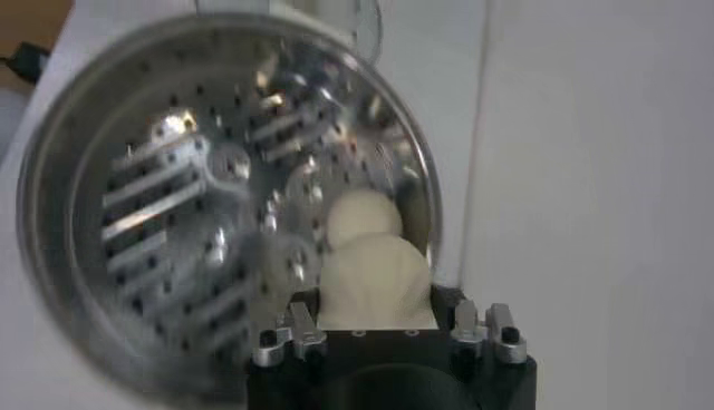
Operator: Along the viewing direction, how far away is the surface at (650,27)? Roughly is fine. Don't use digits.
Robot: Forty-three centimetres
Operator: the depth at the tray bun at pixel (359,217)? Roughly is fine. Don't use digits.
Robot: Thirty-three centimetres
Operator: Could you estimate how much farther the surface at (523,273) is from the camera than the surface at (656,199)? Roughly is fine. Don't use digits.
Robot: Eleven centimetres
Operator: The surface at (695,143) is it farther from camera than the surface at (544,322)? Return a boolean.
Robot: False
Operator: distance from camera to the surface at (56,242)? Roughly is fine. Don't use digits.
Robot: Twenty-five centimetres
